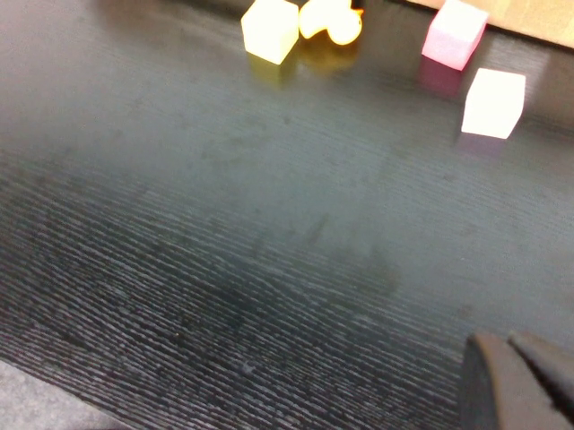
Input: Let's figure out how wide the pale purple cube @ (492, 102) is. (Unit: centimetres)
Output: 4.4 cm.
